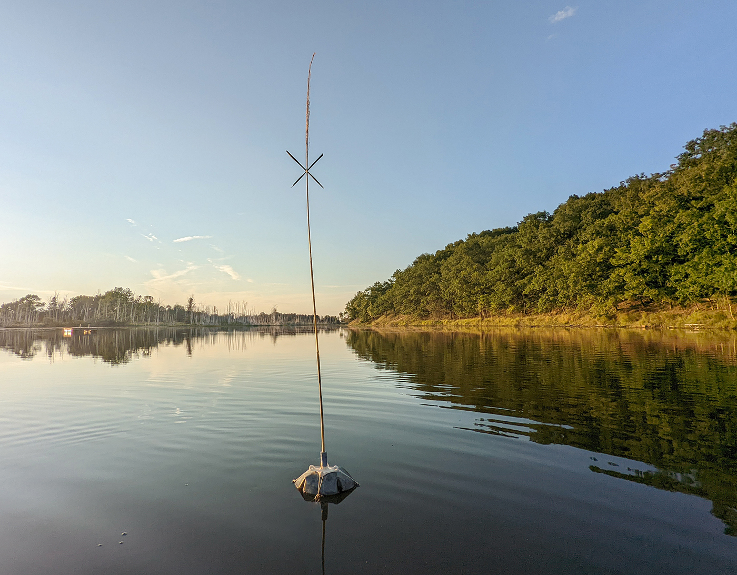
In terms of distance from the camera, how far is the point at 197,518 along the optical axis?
5.75 metres

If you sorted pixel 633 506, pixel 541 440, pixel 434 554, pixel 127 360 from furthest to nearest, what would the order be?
pixel 127 360
pixel 541 440
pixel 633 506
pixel 434 554

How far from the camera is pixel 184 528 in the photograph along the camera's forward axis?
5469 millimetres

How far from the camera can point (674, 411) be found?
11.1 meters

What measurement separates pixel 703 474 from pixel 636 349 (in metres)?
23.8

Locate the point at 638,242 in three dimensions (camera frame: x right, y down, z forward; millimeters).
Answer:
(37929, -6315, 53000)

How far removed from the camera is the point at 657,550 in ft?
15.2

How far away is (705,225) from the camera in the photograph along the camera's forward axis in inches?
1783

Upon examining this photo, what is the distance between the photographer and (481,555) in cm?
462

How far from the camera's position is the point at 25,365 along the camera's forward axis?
27.7m

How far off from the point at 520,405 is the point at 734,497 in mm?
6696

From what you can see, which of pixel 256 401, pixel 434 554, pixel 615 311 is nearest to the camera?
pixel 434 554

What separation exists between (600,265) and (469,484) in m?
65.5

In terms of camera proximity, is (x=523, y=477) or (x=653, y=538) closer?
(x=653, y=538)

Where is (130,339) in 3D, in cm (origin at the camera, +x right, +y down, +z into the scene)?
(-4236, 933, 6731)

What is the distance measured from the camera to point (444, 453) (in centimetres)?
835

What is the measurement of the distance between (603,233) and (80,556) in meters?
73.6

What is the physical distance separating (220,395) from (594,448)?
44.5ft

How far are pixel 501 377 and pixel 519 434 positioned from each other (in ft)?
29.0

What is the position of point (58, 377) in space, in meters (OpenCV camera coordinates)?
(-17.74, 5.13, 21.59)

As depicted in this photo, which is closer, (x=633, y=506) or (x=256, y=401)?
(x=633, y=506)

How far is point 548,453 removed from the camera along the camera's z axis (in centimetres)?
819
